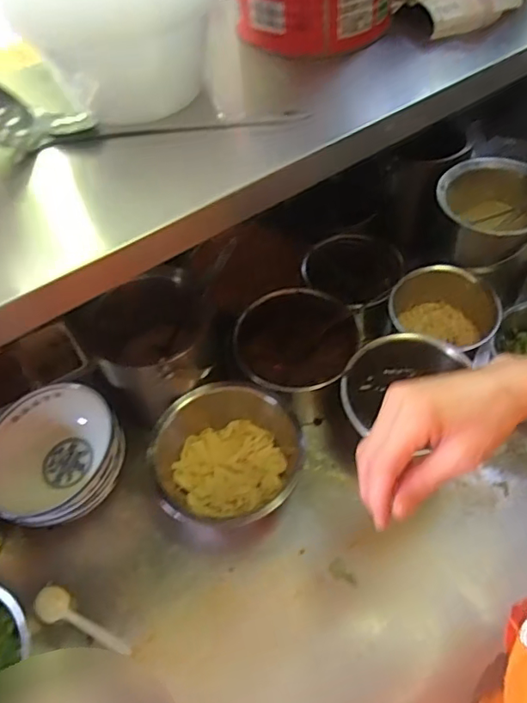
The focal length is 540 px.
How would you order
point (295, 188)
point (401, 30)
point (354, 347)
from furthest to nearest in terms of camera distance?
point (354, 347), point (401, 30), point (295, 188)

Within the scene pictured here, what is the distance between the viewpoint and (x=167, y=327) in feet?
2.29

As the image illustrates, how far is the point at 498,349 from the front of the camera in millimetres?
703

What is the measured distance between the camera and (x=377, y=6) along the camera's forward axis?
0.48 meters

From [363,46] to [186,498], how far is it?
0.51 m

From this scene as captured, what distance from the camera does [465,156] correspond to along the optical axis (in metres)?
0.75

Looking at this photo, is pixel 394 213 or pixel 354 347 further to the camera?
pixel 394 213

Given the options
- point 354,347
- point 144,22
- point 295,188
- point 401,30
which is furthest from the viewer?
point 354,347

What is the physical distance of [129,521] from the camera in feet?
2.15

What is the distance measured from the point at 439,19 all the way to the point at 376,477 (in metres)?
0.42

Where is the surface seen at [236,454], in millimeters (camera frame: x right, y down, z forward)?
(-32, 125, 649)

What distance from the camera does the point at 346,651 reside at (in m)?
0.55

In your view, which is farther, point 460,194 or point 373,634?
point 460,194

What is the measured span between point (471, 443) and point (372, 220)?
499mm

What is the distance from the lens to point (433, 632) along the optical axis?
0.55 metres

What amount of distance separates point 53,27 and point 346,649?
1.995ft

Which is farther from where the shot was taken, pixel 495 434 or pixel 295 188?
pixel 295 188

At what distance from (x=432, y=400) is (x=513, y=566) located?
360 millimetres

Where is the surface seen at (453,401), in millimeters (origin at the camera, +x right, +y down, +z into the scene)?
(125, 33, 349)

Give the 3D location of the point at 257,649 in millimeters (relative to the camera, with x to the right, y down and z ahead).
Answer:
(-6, 312, 554)

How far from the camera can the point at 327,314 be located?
693 millimetres

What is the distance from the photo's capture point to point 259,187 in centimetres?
40.8

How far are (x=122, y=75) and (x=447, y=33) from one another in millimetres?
299
